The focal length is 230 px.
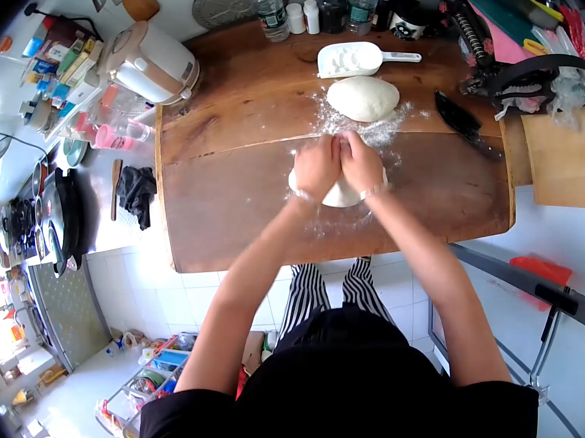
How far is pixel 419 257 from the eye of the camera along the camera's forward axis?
0.30 metres

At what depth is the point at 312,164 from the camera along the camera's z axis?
1.205ft

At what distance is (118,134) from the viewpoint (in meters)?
0.53

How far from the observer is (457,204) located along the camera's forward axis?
0.46m

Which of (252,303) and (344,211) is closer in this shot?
(252,303)

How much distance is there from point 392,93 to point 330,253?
0.38 m

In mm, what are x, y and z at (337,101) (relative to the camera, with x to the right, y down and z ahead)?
(93, -254, 453)

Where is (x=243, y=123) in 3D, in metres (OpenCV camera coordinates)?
(-0.117, -0.224, 0.507)

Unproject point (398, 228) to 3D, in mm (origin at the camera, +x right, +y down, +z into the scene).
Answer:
(155, 14, 320)

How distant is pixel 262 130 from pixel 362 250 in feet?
1.16

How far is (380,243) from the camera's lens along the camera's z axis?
1.648ft

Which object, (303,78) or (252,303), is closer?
(252,303)

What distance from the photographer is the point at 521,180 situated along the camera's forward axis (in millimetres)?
482

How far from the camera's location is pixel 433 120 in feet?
1.48

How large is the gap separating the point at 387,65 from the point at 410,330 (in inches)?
58.00

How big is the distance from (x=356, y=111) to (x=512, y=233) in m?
0.99

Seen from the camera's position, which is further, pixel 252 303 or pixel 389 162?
pixel 389 162

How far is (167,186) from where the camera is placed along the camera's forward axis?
1.790 ft

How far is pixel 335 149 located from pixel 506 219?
525 millimetres

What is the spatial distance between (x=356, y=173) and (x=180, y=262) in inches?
18.82

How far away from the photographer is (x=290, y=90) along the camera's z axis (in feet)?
1.61
